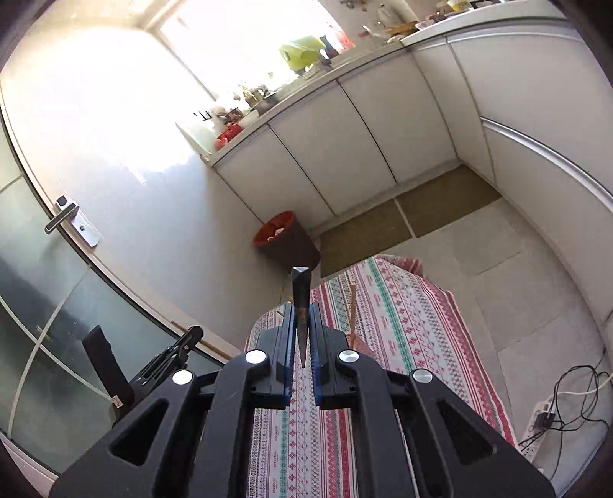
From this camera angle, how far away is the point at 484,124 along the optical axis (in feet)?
1.851

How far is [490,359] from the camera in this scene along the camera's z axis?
0.462 meters

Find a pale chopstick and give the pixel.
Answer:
(353,308)

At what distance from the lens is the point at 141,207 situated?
2.308 feet

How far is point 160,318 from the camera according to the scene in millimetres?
536

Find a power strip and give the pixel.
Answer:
(532, 442)

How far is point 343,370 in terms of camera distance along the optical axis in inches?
2.76

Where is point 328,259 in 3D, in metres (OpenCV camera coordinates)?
(0.142, 0.032, 1.275)

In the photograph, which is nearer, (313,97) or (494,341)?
(494,341)

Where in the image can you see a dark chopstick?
(300, 285)

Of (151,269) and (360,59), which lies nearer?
(151,269)

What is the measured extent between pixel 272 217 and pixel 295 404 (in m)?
1.093

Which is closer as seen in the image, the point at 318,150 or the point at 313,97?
the point at 313,97

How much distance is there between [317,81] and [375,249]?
2.787 ft

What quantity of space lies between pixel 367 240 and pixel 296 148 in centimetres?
59.5

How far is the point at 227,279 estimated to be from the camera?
3.189 feet

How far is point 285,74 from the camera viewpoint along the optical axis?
131.6cm

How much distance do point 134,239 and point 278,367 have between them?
0.792 metres

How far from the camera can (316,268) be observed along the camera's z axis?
4.205ft

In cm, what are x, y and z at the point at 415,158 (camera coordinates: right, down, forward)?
(59.9, -50.5, 107.9)
